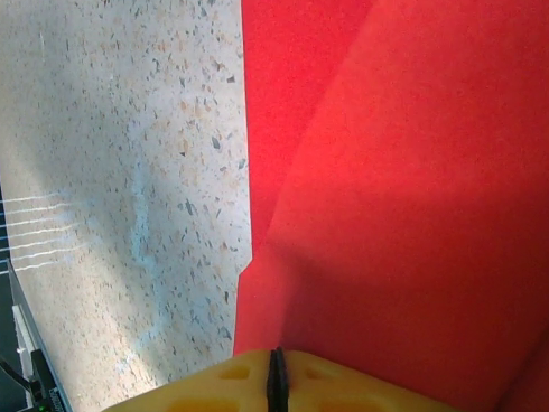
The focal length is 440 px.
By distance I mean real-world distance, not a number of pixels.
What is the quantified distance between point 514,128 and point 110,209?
177mm

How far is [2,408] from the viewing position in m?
0.679

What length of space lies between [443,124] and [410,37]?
0.044 feet

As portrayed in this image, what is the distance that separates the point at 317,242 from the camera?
84 millimetres

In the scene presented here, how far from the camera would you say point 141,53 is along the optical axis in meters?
0.144

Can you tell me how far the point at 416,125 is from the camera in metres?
0.065

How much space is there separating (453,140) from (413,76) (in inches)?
0.44

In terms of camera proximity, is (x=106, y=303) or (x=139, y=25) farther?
(x=106, y=303)

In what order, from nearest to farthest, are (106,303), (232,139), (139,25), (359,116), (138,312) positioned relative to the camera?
1. (359,116)
2. (232,139)
3. (139,25)
4. (138,312)
5. (106,303)

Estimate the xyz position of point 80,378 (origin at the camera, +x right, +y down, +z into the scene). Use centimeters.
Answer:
(-14.4, 12.8, 32.1)

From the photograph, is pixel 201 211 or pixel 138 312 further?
pixel 138 312

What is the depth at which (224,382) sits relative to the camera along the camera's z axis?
73 mm

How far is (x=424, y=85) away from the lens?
0.063 meters

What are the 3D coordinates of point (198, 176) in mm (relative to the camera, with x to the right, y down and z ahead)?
(-21, -8, 125)

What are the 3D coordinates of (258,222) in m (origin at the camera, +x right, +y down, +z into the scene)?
(-0.004, 0.004, 0.103)

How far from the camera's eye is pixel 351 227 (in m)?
0.077

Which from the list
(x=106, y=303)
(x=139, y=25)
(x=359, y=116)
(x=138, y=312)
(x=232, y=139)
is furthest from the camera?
(x=106, y=303)

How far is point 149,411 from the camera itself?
64 mm

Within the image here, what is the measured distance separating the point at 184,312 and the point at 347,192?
0.302 ft

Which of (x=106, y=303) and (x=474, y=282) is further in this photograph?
(x=106, y=303)

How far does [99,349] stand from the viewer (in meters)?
0.257

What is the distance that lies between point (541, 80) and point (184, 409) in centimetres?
6.8
